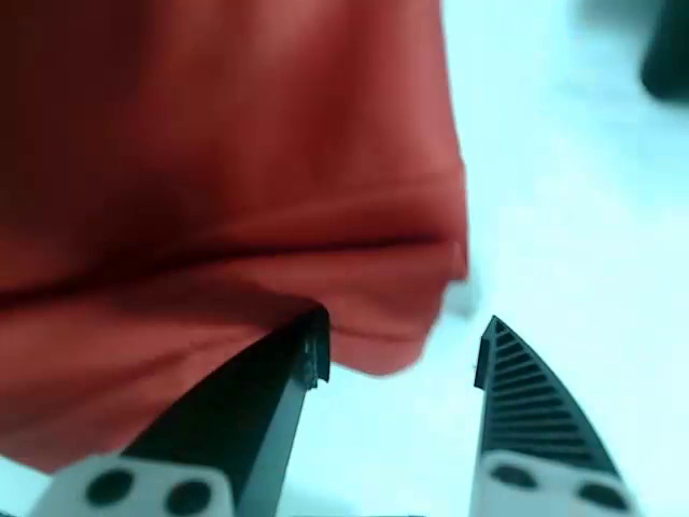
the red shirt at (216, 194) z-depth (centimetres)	10.1
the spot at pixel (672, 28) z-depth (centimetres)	6.4
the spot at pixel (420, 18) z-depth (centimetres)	7.5
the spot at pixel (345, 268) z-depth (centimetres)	11.1
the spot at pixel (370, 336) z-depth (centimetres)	13.1
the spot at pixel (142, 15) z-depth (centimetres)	7.7
